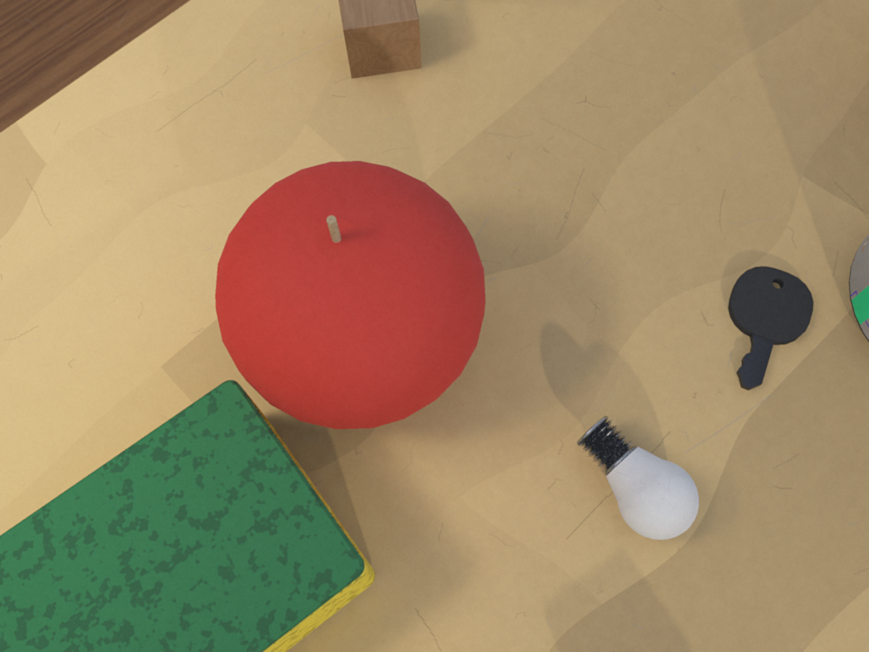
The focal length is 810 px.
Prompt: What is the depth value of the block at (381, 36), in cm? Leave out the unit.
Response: 30.9

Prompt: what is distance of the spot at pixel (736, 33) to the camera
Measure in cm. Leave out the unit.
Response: 33.4

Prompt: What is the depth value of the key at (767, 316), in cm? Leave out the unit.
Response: 28.3

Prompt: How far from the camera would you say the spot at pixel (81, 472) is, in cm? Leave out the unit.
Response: 27.1

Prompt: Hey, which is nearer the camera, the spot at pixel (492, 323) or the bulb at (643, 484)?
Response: bulb at (643, 484)

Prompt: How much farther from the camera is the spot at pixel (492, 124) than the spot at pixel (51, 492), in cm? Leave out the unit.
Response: 5.1

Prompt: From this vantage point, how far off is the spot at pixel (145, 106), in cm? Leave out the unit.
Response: 32.6

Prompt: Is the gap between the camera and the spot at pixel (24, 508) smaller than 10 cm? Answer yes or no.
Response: No

